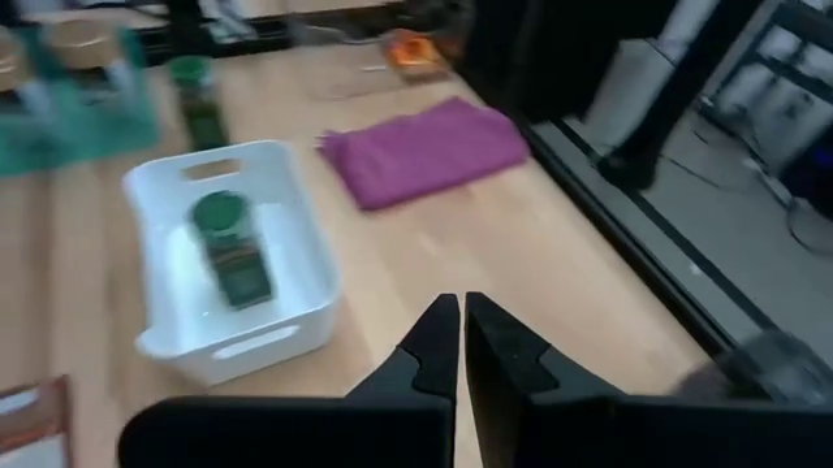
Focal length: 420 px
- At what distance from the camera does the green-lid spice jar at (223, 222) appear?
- About 298 mm
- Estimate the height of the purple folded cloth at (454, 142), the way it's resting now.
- About 24 mm
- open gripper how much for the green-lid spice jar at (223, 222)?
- About 35 mm
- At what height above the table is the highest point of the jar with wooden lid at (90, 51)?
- About 114 mm
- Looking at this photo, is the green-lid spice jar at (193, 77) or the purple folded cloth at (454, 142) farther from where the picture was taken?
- The purple folded cloth
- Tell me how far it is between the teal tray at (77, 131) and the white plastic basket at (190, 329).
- About 266 mm
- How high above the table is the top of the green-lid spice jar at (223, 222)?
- About 115 mm
